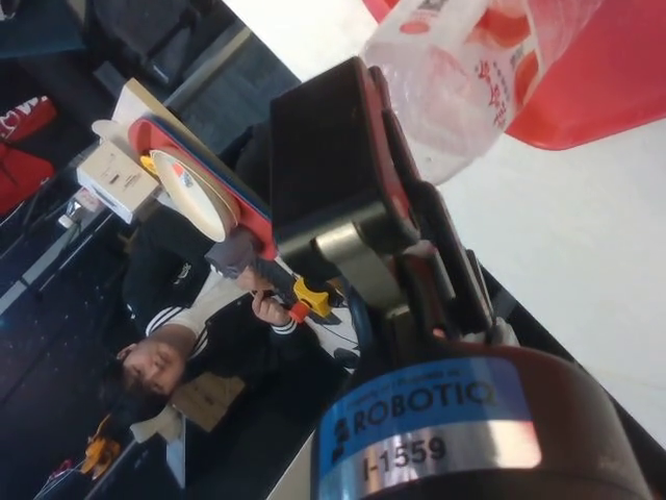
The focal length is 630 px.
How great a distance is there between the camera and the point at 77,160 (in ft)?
9.34

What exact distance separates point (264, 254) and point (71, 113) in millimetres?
1546

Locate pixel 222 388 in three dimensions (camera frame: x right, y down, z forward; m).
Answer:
(-0.589, 0.662, 3.320)

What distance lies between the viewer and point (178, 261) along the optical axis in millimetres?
1823

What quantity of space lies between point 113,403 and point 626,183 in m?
1.57

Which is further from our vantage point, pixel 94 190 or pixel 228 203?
pixel 94 190

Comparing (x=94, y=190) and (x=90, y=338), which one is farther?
(x=90, y=338)

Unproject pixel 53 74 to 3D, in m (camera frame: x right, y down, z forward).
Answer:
(-1.044, -0.694, 2.373)

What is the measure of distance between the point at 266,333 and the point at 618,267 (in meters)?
1.42

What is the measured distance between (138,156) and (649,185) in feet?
3.69

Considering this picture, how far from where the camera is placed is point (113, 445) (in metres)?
2.87

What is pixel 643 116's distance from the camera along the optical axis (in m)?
0.40

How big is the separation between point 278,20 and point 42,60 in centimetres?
209.7

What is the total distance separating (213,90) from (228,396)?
5.154ft

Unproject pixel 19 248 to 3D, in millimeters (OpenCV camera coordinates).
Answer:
(-1817, -75, 3679)

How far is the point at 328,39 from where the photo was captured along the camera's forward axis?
564mm

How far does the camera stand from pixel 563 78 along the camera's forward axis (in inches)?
16.94

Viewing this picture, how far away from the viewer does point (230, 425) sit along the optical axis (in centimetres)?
329.7

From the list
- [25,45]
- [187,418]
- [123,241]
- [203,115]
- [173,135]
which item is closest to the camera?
[173,135]

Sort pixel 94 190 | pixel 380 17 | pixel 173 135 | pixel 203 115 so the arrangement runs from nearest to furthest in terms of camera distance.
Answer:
pixel 380 17 < pixel 173 135 < pixel 94 190 < pixel 203 115

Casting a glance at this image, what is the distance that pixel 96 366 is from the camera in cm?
433.9

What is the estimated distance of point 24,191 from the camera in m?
2.70

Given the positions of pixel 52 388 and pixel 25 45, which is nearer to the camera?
pixel 25 45
